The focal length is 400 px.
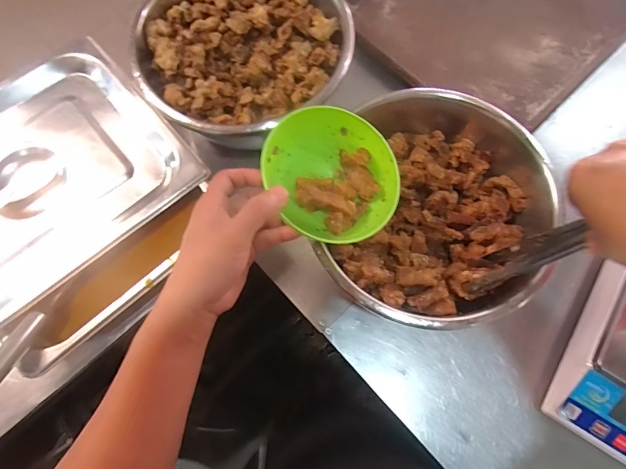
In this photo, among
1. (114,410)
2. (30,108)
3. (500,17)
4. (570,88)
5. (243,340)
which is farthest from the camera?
(243,340)

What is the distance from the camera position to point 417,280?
1.419 ft

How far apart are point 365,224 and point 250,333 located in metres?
0.66

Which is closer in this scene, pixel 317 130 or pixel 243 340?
pixel 317 130

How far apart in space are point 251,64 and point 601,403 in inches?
21.97

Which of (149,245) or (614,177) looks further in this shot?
(149,245)

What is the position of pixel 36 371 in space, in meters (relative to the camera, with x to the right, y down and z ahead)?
(-0.272, 0.135, 0.395)

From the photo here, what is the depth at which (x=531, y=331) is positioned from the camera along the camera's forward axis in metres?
0.55

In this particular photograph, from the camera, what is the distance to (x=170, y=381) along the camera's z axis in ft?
1.07

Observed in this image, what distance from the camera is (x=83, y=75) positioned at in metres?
0.50

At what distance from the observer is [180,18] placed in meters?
0.51

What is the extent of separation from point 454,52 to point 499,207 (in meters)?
0.29

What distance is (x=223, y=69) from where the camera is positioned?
50.7cm

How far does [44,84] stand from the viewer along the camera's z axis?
1.577ft

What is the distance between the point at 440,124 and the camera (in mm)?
506

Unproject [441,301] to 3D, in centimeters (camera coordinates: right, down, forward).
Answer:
(13.9, 7.3, 42.4)

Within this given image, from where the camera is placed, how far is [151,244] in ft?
1.66

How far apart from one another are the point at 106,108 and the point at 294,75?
0.784ft

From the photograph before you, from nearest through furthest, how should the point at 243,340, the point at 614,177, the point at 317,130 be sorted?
the point at 614,177 → the point at 317,130 → the point at 243,340

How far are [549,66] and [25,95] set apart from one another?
27.87 inches

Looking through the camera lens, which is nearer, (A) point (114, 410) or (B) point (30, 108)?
(A) point (114, 410)

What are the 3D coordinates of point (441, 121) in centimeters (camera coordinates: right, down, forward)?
(16.6, -14.6, 50.5)

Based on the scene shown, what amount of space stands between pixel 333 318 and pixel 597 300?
31.0cm
